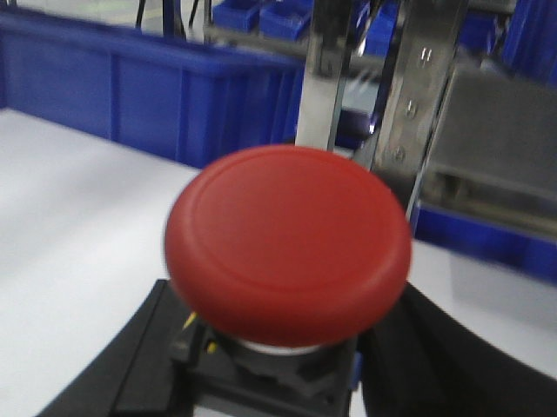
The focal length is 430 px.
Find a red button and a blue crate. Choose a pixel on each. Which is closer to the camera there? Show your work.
Red button: pixel (287, 241), depth ≈ 7.2 cm
Blue crate: pixel (178, 100), depth ≈ 53.2 cm
Depths: 7.2 < 53.2
Answer: red button
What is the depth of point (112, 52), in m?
0.54
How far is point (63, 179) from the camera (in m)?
0.48
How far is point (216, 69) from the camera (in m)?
0.49
